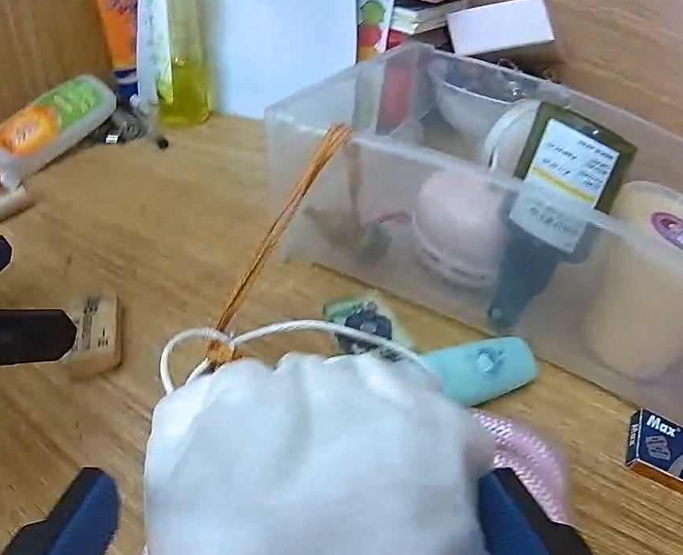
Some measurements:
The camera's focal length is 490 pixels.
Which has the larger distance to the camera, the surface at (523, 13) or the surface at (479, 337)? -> surface at (523, 13)
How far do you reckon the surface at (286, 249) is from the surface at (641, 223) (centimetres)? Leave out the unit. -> 15.9
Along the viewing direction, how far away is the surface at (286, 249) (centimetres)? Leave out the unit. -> 23.5
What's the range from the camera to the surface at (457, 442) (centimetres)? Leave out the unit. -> 10.5
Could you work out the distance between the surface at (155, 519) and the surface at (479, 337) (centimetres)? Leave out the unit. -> 15.5
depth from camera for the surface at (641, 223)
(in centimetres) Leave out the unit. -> 16.8
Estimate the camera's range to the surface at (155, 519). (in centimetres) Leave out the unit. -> 9.2
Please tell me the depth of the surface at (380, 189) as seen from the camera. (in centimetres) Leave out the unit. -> 18.8
